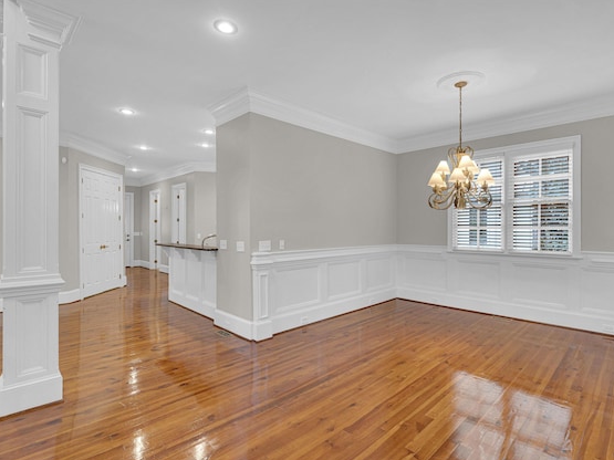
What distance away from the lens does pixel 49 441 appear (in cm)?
213

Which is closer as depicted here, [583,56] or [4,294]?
[4,294]

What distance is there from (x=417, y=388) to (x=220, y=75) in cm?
365

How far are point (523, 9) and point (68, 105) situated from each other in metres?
5.30

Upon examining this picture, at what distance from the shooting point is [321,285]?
4.87 metres

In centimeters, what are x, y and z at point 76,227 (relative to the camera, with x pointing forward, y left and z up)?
(618, 420, 5)

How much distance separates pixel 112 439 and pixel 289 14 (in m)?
3.24

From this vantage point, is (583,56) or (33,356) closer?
(33,356)

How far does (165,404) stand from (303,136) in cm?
351

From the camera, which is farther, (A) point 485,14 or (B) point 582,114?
(B) point 582,114

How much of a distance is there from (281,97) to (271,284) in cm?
235

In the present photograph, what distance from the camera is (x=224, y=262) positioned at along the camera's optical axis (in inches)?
176

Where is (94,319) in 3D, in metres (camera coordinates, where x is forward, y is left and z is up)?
(4.99, 3.15, -1.32)

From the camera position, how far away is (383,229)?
600cm

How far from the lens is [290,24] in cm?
269

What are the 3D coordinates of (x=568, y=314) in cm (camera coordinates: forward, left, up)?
(438, -357, -116)

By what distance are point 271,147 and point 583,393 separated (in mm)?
3986

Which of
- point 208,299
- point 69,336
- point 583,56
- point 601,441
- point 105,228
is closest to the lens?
point 601,441

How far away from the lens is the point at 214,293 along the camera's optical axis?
489cm

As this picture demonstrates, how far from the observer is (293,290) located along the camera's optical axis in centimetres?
451

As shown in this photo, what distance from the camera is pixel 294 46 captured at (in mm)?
3012

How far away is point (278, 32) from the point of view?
110 inches

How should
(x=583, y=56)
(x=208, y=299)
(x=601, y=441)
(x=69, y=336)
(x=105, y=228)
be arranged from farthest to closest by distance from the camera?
(x=105, y=228) > (x=208, y=299) > (x=69, y=336) > (x=583, y=56) > (x=601, y=441)
